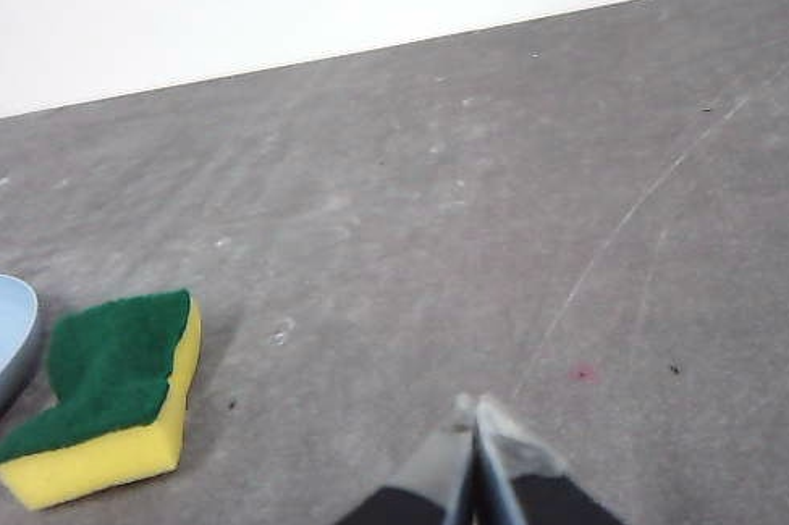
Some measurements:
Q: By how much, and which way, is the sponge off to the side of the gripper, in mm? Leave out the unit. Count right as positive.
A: -156
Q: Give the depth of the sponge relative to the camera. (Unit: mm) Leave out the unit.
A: 326
